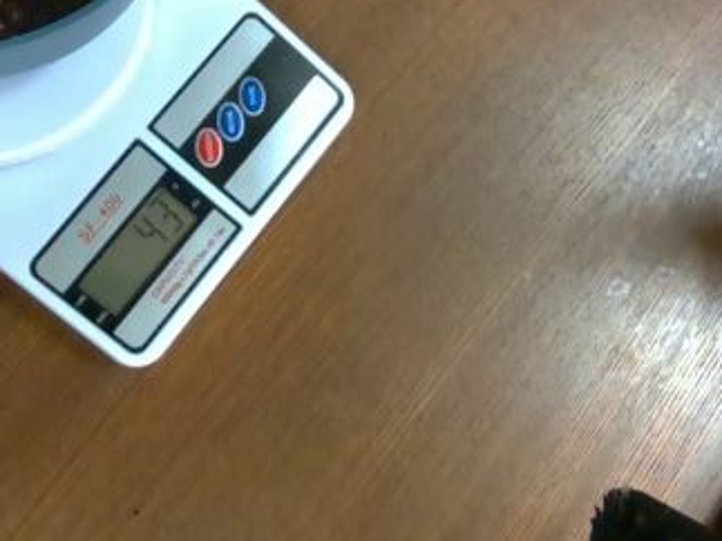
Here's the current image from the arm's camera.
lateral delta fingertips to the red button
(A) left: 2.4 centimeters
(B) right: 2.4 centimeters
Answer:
(A) left: 2.4 centimeters
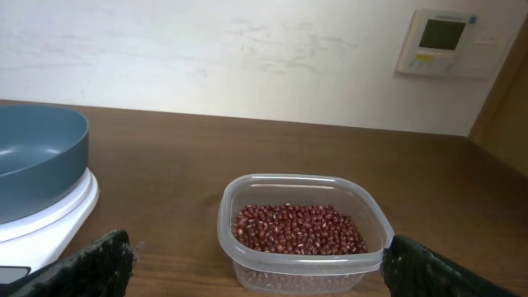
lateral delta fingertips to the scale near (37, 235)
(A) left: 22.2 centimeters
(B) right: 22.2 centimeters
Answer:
(A) left: 22.2 centimeters
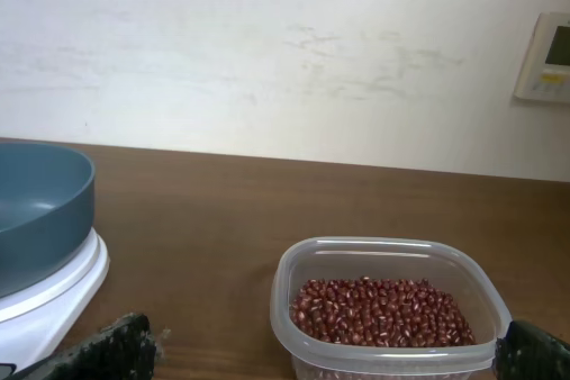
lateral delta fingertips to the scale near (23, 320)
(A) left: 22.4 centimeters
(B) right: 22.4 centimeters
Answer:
(A) left: 22.4 centimeters
